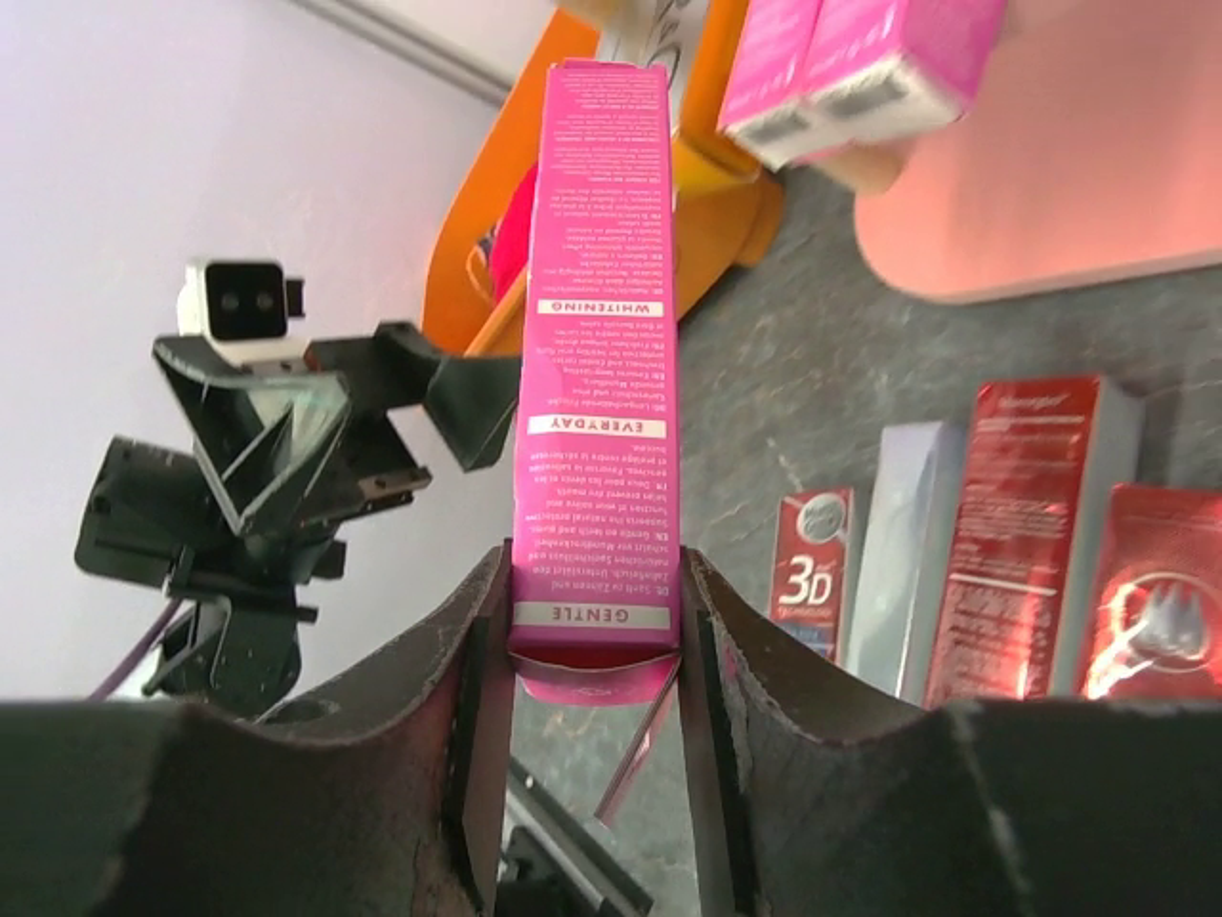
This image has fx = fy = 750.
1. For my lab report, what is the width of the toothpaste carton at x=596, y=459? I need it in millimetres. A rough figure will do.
32 millimetres.
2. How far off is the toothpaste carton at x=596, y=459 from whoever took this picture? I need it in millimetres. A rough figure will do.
145 millimetres.
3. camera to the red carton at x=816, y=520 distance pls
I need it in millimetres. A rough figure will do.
421 millimetres.
